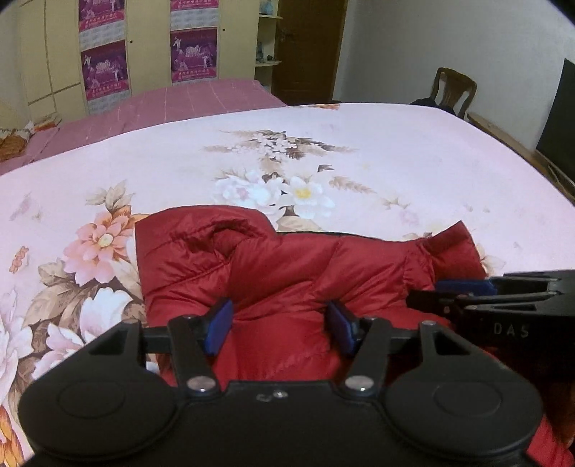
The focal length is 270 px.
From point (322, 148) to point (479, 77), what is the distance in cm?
209.1

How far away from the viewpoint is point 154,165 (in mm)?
274

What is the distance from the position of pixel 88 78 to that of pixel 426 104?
2.670m

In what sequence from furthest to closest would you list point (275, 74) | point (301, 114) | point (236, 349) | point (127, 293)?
point (275, 74) > point (301, 114) > point (127, 293) > point (236, 349)

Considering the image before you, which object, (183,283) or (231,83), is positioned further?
(231,83)

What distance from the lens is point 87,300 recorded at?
0.163m

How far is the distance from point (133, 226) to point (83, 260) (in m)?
0.057

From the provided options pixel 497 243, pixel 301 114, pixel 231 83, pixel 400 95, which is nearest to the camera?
pixel 497 243

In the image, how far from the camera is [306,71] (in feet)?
8.402

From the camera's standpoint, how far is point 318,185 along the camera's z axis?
0.265m

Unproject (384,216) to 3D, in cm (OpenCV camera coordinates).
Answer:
(9.6, -2.6, 23.8)

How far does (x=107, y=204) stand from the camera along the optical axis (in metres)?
0.227

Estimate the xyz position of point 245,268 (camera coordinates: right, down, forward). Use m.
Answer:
(-0.020, 0.013, 0.148)

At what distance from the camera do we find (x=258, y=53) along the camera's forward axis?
2.193 m

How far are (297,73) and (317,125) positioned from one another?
2.762 m

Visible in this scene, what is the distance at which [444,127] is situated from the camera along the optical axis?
0.491m

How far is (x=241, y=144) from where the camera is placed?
316mm

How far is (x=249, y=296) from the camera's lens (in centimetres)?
14.7

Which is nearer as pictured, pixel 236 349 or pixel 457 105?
pixel 236 349

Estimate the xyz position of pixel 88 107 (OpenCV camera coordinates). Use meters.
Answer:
(-1.575, -1.114, 1.528)

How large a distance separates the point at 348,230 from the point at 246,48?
2.299 meters

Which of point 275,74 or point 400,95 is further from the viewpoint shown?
point 275,74
